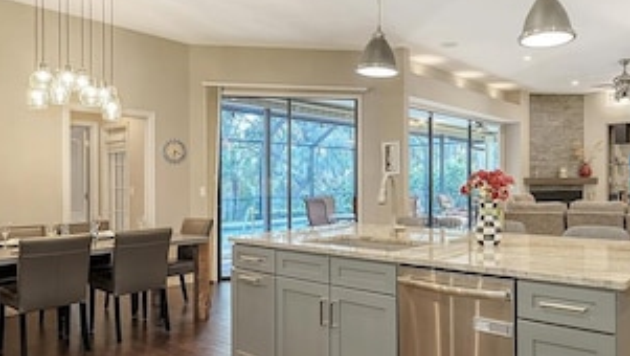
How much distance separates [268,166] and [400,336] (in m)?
4.92

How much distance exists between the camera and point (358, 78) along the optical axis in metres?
6.85

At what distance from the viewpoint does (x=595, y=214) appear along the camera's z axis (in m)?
4.75

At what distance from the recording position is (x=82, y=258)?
4350mm

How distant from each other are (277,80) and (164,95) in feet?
4.36

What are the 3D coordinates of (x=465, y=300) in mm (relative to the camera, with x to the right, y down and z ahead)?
(693, 556, 2197)

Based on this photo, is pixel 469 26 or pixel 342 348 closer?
pixel 342 348

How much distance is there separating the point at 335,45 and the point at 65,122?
10.1 ft

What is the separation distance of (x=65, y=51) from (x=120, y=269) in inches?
106

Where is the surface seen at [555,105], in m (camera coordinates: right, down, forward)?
(5.01, -1.51, 9.68)

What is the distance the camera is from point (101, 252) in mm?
4668

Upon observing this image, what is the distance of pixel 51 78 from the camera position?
4.59 meters

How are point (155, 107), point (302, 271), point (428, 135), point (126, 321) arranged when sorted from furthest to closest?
point (428, 135) → point (155, 107) → point (126, 321) → point (302, 271)

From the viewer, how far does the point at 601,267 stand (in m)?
1.97

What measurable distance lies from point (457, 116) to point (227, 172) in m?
3.96

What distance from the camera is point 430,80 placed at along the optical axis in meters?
7.41

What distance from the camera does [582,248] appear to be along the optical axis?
8.43 feet

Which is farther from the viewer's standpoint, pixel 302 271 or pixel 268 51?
pixel 268 51

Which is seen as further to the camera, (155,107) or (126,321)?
(155,107)

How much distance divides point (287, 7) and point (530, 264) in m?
4.04

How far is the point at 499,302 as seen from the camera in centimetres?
206

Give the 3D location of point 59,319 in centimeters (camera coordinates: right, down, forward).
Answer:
(-207, 121, 498)

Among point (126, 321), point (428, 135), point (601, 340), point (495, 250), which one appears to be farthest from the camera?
point (428, 135)
